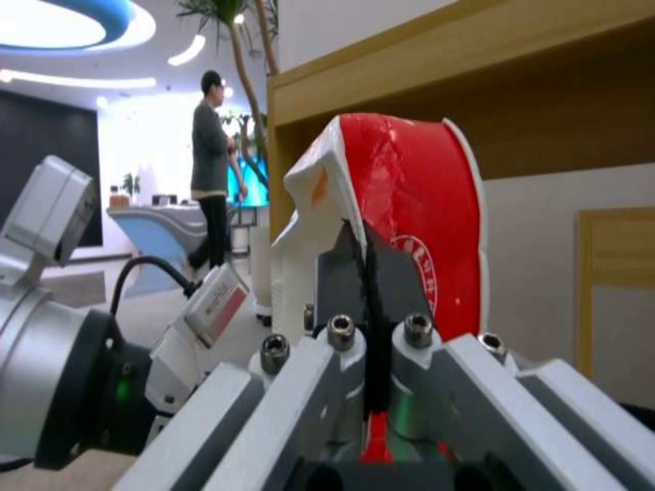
What depth does the camera see the spot at pixel x=589, y=157 at, in cm? Return JSON.
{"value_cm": 83.5}
How much more depth does the spot at pixel x=595, y=192 have than the spot at pixel x=316, y=83, in cm? Return JSON.
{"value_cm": 19.4}
What's the range from the camera to the spot at pixel x=316, y=43, in cm? Return JSON.
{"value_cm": 164.1}
Is the distance from the camera to the spot at pixel x=602, y=304 smaller than the distance from the camera to the spot at pixel x=568, y=330? Return JSON.
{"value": true}
Between the spot at pixel x=595, y=192 and the spot at pixel x=544, y=275, what's the distance, in cm? Return JSON.
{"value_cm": 24.4}
